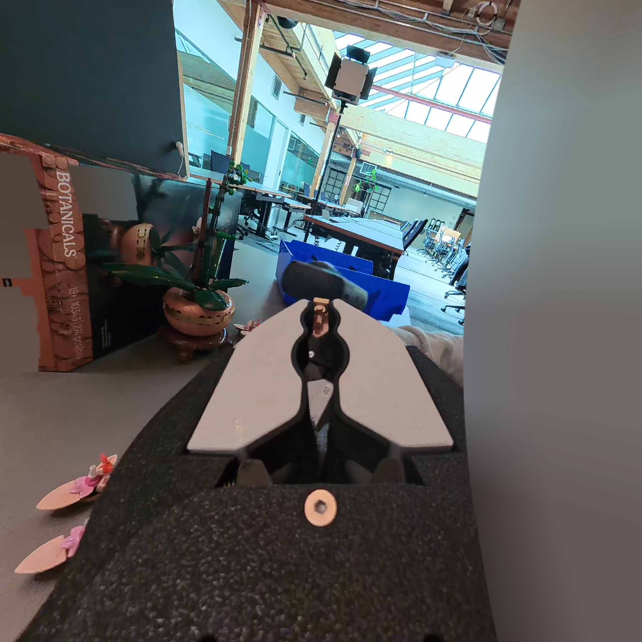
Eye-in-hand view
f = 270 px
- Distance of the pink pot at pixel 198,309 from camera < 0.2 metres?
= nope
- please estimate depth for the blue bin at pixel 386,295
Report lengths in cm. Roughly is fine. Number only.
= 60
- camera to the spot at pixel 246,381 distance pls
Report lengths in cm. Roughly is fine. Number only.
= 8
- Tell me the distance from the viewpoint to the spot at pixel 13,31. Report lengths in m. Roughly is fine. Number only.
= 0.24
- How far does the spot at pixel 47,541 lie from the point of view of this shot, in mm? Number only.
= 157
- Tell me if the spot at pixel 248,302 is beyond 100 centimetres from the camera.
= nope
